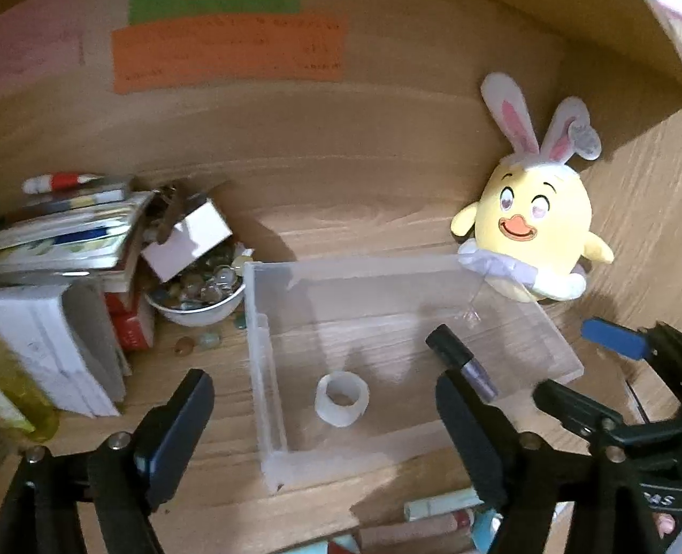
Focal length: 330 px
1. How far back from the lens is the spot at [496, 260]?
13.0 inches
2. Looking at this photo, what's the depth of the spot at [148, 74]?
8.0 inches
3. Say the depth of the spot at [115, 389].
8.1 inches
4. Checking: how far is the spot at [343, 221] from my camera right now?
15.0 inches
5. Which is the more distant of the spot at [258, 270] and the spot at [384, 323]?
the spot at [384, 323]
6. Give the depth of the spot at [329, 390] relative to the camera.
9.5 inches
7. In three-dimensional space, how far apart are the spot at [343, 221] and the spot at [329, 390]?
8.1 inches
